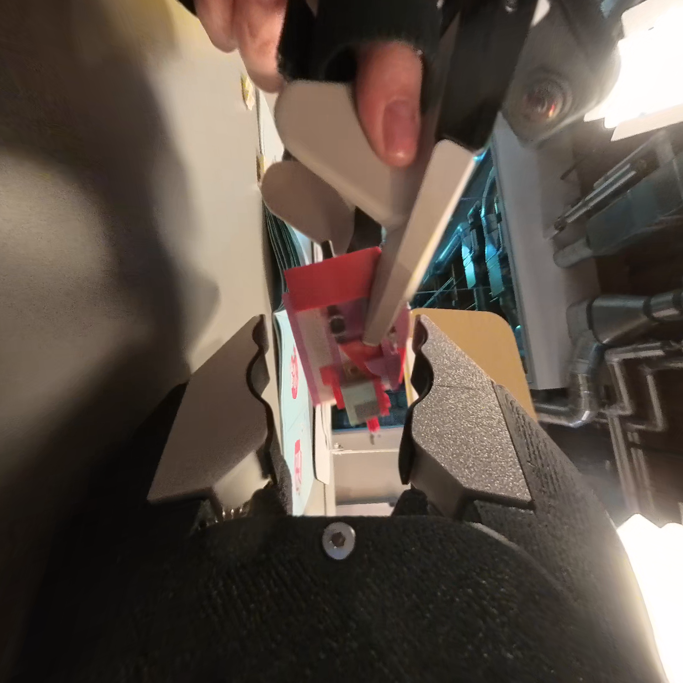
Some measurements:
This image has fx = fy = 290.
From the look of it, the counter at <111, 185> is 8.2 centimeters from the camera.
The distance from the camera to the point at <428, 3> is 7.4 centimeters.
Of the point at <323, 173> and the point at <581, 554>, the one farther from the camera is the point at <323, 173>.
